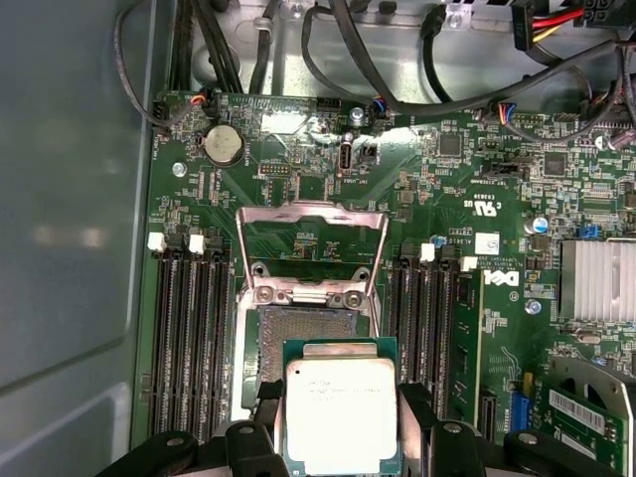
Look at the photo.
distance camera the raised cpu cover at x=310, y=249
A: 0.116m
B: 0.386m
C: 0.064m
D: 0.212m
D: 0.212m
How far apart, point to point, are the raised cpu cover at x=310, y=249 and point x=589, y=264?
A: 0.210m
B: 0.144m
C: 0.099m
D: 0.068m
B: 0.144m
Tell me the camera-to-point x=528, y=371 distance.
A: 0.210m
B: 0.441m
A: 0.210m
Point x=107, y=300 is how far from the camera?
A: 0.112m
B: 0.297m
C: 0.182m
C: 0.182m
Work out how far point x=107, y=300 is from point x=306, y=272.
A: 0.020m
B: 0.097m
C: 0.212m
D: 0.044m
B: 0.097m
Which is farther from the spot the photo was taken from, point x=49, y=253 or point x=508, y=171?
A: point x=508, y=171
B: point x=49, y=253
A: point x=508, y=171
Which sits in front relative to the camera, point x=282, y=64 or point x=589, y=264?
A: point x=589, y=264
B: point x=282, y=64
A: point x=589, y=264
